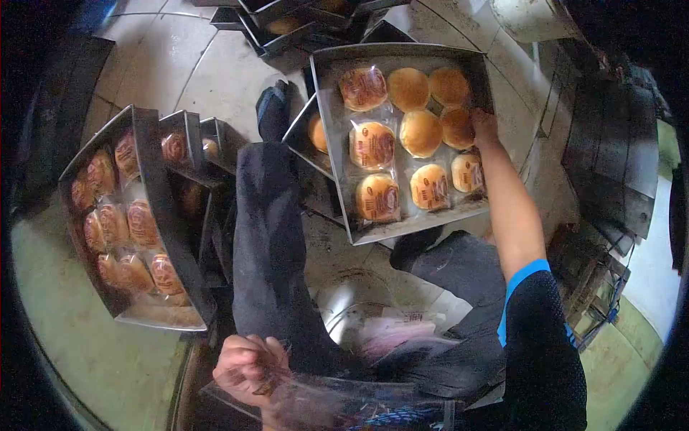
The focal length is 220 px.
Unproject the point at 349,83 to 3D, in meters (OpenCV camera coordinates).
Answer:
(-0.002, -0.270, 0.378)

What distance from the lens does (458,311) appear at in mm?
911

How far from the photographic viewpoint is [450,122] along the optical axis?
45.3 centimetres

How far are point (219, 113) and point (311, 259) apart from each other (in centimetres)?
53.3

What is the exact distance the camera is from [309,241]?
67.8cm

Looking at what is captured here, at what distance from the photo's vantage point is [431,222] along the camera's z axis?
1.687 ft

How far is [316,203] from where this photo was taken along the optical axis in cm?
63.8

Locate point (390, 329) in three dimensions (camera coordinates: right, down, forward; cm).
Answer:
(7.0, 19.5, 35.4)

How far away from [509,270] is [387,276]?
0.534m

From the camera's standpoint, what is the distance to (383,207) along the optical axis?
0.479 meters

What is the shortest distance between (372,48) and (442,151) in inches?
11.66

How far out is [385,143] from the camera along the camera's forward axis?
43.3 centimetres

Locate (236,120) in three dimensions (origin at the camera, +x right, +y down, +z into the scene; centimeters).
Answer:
(-32.3, -28.0, 51.8)

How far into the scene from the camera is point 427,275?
56.4 cm

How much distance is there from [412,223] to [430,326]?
0.248 metres

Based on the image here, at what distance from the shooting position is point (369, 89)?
0.386 m
